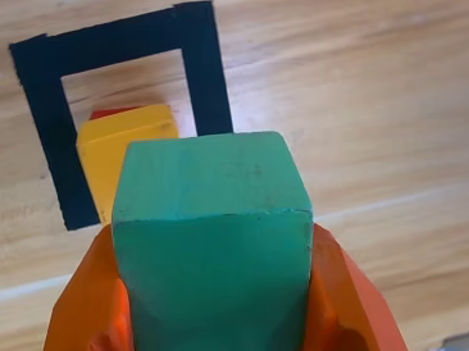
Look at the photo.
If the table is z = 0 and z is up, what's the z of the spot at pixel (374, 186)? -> 0.000m.
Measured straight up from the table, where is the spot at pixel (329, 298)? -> 0.179m.
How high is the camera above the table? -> 0.266m.
